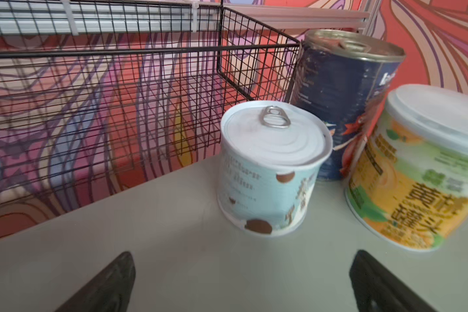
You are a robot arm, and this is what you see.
What depth does the camera see the yellow can at pixel (447, 145) at? Give it in cm.
Answer: ~11.9cm.
How far do you reckon the white-lidded can at pixel (276, 141) is from the yellow can at pixel (447, 145)? Give it in cm.
Answer: ~9.1cm.
Let me know whether the white-lidded can at pixel (276, 141) exceeds 10cm in width. (yes/no)
Answer: No.
Estimate how far from the lens the white-lidded can at pixel (276, 141) is. Give it in cm.
Answer: ~14.1cm.
